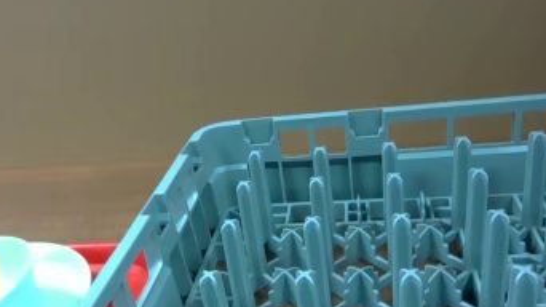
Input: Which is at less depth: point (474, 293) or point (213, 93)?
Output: point (474, 293)
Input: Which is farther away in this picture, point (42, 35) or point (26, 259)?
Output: point (42, 35)
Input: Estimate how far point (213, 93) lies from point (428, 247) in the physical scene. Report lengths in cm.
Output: 33.9 cm
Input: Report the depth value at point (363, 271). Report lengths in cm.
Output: 36.9 cm
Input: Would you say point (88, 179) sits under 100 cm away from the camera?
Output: yes
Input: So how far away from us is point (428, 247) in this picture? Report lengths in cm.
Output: 40.4 cm
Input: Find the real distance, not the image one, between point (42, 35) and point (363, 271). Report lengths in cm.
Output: 50.4 cm
